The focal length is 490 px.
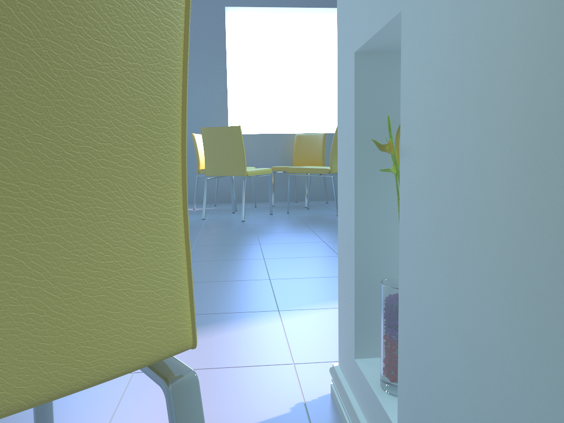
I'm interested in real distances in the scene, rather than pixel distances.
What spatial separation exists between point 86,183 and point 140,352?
0.35 feet

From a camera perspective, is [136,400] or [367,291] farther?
[136,400]

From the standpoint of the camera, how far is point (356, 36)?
0.74 metres

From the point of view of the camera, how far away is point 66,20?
24 cm

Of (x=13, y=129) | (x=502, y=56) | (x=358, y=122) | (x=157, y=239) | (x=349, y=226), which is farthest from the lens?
(x=349, y=226)

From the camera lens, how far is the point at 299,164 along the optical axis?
16.2ft

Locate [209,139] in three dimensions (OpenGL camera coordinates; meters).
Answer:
(-0.54, 0.54, -3.66)

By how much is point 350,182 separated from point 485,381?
465mm

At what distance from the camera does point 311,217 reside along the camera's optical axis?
3.79 metres

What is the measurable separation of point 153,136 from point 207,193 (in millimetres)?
4833

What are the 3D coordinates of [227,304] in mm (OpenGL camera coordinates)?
(-172, -297, -1553)

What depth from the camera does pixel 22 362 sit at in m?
0.25

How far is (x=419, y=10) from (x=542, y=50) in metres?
0.22

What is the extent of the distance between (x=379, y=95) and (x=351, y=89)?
5 centimetres

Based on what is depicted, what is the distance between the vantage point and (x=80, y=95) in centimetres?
26

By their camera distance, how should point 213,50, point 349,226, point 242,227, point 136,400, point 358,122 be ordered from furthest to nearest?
point 213,50 → point 242,227 → point 136,400 → point 349,226 → point 358,122

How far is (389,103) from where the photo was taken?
768 mm

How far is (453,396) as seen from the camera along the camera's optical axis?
435 mm

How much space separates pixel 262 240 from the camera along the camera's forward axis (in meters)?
2.76

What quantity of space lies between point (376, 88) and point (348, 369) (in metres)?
0.48

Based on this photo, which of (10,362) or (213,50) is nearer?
(10,362)

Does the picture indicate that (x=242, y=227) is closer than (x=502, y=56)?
No

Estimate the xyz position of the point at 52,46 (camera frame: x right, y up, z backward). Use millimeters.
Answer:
(-113, 82, -242)
